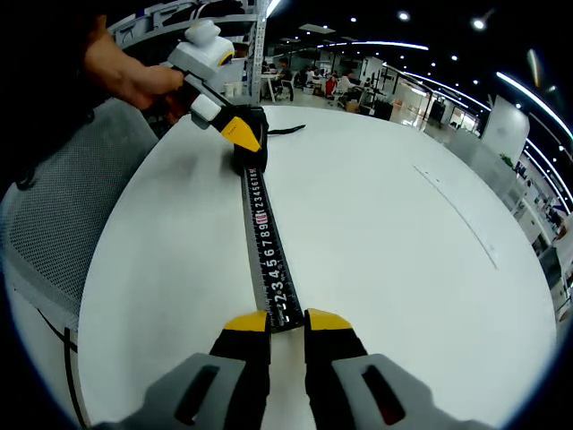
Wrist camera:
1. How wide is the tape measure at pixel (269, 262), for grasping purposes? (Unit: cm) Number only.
2.6
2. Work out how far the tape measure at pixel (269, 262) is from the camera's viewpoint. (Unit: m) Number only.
0.144
